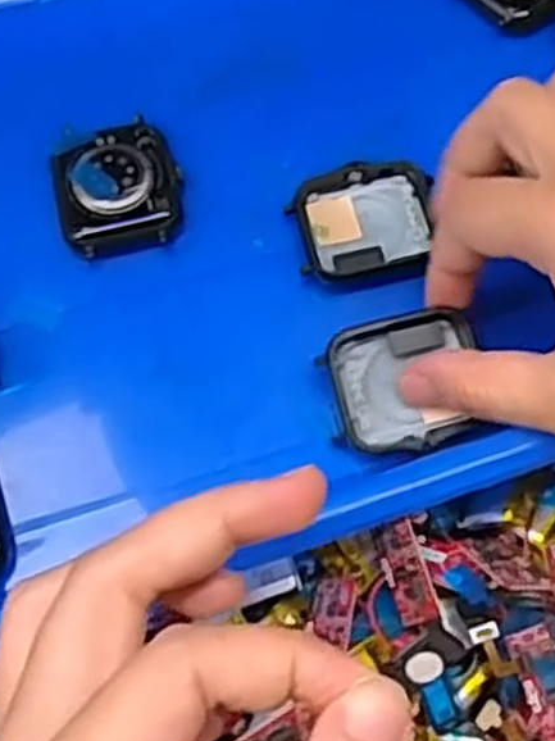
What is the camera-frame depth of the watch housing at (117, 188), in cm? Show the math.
Opposite edges: (55, 201), (182, 175)
Real size parallel to the image plane ~ 4.0 cm
Apparent size = sqrt((182 - 55)**2 + (201 - 175)**2) = 130 px
Focal length ~ 1000 px
Distance from the camera = focal length * real size / apparent size = 1000 * 4.0 / 130 = 30.8 cm
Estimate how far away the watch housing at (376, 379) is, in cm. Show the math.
Opposite edges: (326, 347), (475, 346)
Real size parallel to the image plane ~ 4.2 cm
Apparent size = sqrt((475 - 326)**2 + (347 - 346)**2) = 149 px
Distance from the camera = focal length * real size / apparent size = 1000 * 4.2 / 149 = 28.2 cm
